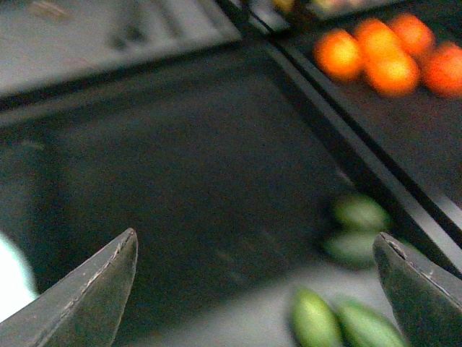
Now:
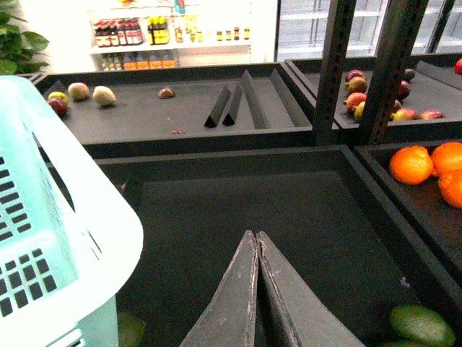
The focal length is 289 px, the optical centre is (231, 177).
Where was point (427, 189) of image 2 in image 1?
[356, 80]
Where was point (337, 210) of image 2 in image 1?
[274, 119]
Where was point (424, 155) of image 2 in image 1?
[351, 45]
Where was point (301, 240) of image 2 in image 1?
[244, 159]
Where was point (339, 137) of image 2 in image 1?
[265, 37]
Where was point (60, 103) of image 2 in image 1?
out of view
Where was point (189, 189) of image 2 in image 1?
[111, 129]
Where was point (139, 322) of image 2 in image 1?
hidden
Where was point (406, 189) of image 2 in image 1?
[336, 85]
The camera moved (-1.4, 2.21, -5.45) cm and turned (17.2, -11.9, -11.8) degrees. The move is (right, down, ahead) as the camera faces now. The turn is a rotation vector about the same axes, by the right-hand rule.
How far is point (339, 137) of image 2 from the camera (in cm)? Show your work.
Same point in image 1: (265, 37)
Lens distortion: small
Without the rotation = (265, 37) rotated by (-17.2, 11.9, 11.8) degrees = (341, 144)
Disparity in y = 144 - 137 = 7 px, too small to triangulate
Depth ≈ 88.1 cm
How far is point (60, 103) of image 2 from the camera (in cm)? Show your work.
Same point in image 1: out of view, so can't triangulate
Depth ≈ 115.4 cm
